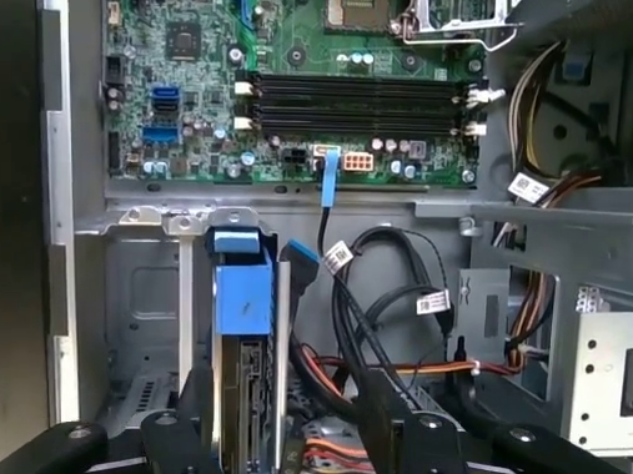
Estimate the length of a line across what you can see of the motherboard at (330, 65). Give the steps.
Real span ≈ 24.1 cm
Edges: (105, 65), (482, 65)
Apparent span = 482 − 105 = 377 px
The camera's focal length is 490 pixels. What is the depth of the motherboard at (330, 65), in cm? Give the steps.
Distance = focal length × real span / apparent span = 490 × 24.1 / 377 = 31.3 cm
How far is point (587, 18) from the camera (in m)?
0.269
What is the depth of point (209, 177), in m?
0.320
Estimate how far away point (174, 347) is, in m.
0.343
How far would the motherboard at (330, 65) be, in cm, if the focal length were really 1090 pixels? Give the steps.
Distance = focal length × real span / apparent span = 1090 × 24.1 / 377 = 69.7 cm
